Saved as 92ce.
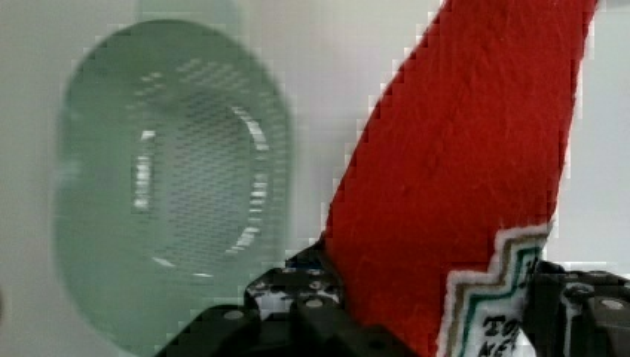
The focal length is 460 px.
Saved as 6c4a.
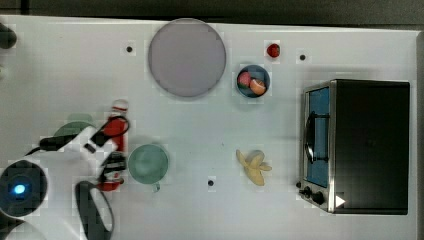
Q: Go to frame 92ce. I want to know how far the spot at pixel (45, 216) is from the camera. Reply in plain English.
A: Maybe 39.8 cm.
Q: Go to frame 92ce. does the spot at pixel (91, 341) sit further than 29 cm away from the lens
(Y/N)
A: Y
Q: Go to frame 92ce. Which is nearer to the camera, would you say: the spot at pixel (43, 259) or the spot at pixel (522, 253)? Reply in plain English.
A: I'd say the spot at pixel (522, 253).
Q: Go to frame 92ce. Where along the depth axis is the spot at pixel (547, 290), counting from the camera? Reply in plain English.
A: Around 12.8 cm.
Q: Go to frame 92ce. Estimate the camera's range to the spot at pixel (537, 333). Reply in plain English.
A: Somewhere near 13.6 cm.
